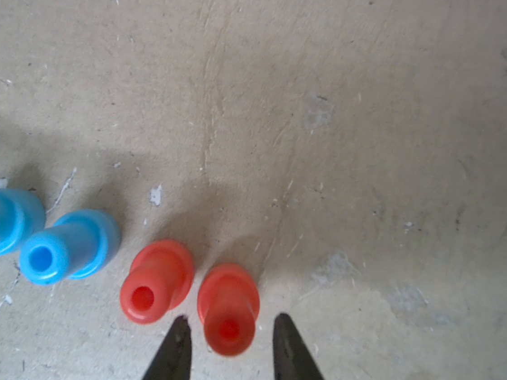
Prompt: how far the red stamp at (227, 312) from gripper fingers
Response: 7 mm

